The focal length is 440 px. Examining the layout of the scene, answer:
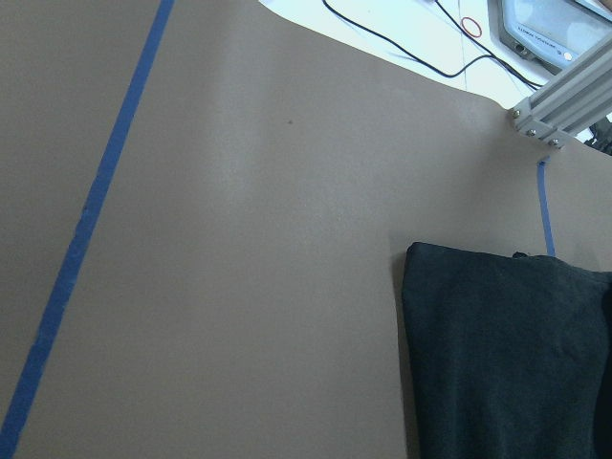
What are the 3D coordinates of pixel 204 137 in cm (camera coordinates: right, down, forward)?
(-7.7, -7.1, 33.4)

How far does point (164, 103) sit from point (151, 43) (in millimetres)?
57

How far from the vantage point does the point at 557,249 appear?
436mm

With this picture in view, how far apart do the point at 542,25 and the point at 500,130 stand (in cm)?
43.3

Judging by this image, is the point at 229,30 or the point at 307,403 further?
the point at 229,30

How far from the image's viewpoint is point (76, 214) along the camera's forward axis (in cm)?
27.8

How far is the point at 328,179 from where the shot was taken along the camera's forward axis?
1.194 ft

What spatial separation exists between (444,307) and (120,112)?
0.28m

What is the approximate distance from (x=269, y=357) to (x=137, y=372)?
8.0cm

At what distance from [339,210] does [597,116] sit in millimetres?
301

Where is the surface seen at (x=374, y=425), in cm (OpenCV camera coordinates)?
(4.6, 12.9, 29.8)

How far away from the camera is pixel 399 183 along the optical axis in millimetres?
391

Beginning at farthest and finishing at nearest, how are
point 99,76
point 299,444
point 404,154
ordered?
point 404,154
point 99,76
point 299,444

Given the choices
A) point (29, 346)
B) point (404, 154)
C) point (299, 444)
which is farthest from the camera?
point (404, 154)

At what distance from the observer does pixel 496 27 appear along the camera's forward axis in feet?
2.48

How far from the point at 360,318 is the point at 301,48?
25.2 centimetres

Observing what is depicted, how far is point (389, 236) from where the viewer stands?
36.4 cm

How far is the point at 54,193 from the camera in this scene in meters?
0.28

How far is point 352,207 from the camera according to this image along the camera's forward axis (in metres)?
0.36

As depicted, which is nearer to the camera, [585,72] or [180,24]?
[180,24]

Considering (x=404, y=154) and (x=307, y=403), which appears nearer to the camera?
(x=307, y=403)

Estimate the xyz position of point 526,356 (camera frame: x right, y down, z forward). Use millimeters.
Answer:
(182, 103, 367)

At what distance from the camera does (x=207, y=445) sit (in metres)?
0.26
